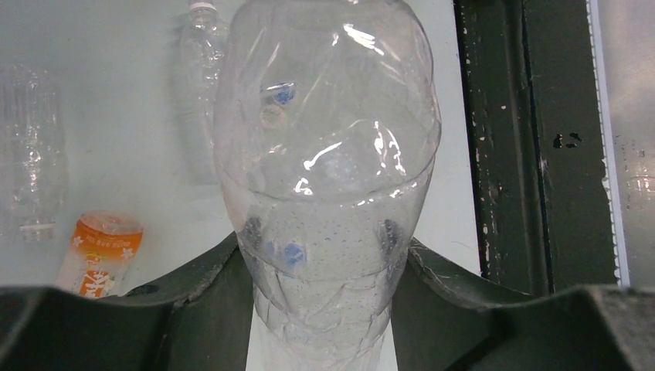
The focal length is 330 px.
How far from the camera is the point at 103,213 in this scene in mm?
386

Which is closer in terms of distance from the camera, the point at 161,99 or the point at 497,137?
the point at 497,137

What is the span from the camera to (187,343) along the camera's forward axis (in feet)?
0.210

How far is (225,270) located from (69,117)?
478mm

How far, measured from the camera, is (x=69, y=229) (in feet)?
1.407

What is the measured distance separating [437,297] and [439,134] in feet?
1.021

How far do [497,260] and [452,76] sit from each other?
0.199 metres

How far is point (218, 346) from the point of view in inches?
3.18

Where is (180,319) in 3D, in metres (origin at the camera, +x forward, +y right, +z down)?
(0.061, -0.028, 0.025)

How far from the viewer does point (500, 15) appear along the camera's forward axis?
1.134 ft

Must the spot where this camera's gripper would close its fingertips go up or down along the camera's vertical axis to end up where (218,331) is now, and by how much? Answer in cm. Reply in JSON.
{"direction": "down", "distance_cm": 1.8}

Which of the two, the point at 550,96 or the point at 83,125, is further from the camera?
the point at 83,125

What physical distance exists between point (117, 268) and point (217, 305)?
0.367m

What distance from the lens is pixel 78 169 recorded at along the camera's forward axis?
16.84 inches

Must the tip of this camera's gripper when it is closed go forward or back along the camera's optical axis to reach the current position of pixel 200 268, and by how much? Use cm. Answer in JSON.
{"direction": "back", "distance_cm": 5.9}

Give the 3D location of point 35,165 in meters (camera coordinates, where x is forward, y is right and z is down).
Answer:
(0.401, -0.359, -0.025)

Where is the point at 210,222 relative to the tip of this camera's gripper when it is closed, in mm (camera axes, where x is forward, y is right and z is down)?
(246, -140, 26)

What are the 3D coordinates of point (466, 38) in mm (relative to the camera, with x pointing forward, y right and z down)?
(353, 146, -158)

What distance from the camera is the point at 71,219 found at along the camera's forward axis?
428 mm

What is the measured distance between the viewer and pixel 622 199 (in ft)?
1.057

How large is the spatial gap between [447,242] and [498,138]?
0.120 meters

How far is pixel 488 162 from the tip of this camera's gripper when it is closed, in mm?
261

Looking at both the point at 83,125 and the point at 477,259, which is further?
the point at 83,125

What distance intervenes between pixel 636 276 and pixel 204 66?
0.512 meters

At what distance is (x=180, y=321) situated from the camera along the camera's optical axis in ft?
0.200
